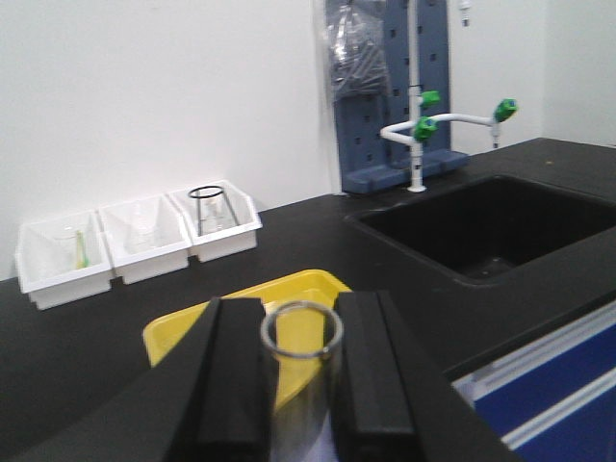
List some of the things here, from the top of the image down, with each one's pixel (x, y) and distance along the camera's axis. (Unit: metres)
- clear plastic bag: [357, 63], 1.206 m
- white lab faucet: [412, 133], 1.075 m
- blue pegboard: [369, 163], 1.376 m
- black wire holder: [216, 191], 1.098 m
- black sink: [483, 230], 1.382 m
- white plastic bin: [146, 238], 1.143 m
- white plastic bin: [233, 239], 1.035 m
- white plastic bin: [64, 260], 1.053 m
- yellow tray: [163, 333], 0.761 m

